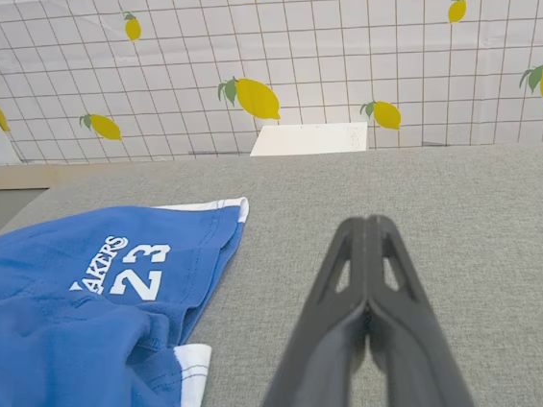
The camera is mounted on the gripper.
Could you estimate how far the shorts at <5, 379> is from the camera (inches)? approx. 8.3in
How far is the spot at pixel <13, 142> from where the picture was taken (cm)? approx. 112.1cm
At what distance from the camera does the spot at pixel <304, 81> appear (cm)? approx. 89.9cm
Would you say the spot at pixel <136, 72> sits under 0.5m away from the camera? no
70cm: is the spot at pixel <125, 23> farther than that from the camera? yes
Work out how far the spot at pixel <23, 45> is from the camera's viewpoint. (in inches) approx. 37.9in
